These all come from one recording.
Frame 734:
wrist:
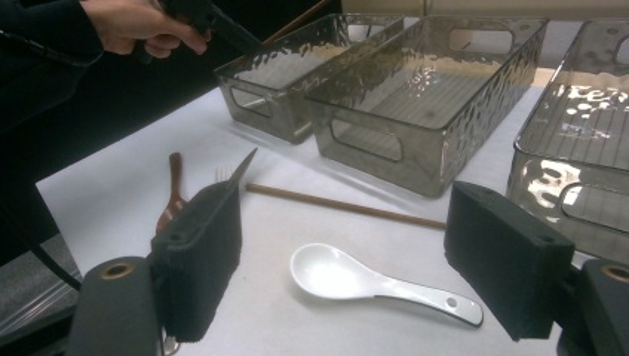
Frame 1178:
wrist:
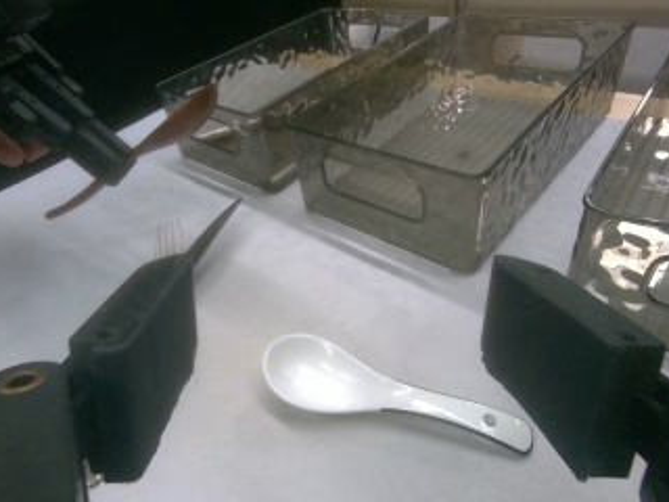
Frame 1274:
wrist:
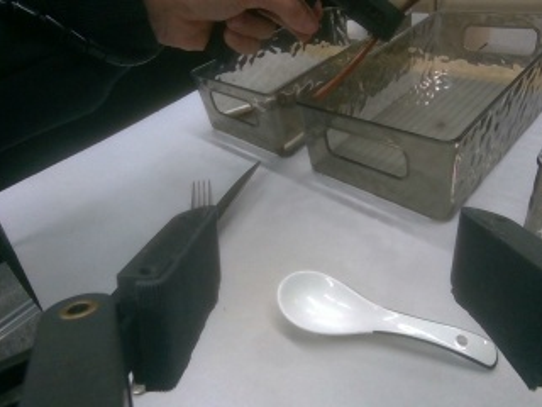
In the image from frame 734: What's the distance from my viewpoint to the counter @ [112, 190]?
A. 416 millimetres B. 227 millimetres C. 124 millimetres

A.

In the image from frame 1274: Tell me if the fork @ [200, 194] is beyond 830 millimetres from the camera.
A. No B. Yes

A.

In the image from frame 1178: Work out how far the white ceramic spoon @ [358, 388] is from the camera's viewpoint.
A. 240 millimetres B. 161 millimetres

A.

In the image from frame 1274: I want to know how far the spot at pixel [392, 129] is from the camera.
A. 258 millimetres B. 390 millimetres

A.

